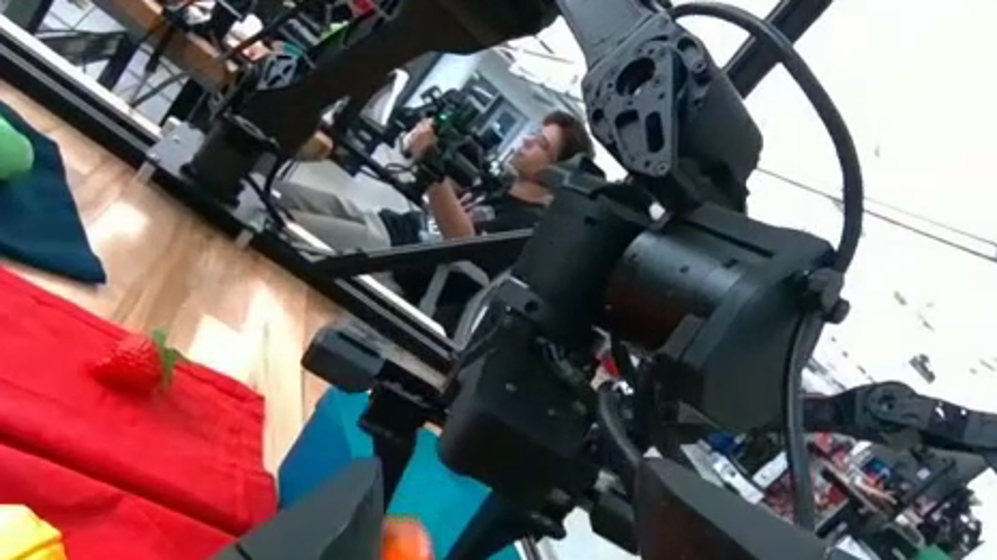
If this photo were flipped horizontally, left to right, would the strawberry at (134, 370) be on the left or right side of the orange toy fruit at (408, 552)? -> right
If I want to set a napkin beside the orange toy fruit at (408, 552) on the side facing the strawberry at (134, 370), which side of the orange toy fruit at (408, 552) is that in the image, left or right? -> left
